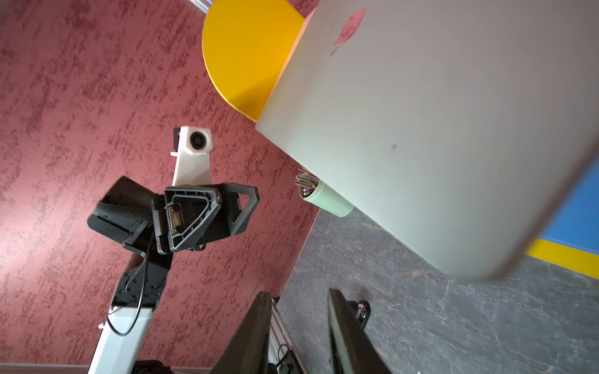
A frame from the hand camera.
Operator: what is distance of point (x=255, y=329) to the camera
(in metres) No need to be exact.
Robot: 0.07m
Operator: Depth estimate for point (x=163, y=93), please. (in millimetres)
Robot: 585mm
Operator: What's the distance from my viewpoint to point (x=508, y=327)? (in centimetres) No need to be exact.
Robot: 32cm
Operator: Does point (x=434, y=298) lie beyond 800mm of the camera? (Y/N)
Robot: N
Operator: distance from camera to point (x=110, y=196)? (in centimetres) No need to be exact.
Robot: 27cm
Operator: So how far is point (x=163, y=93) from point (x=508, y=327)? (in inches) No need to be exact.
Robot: 34in
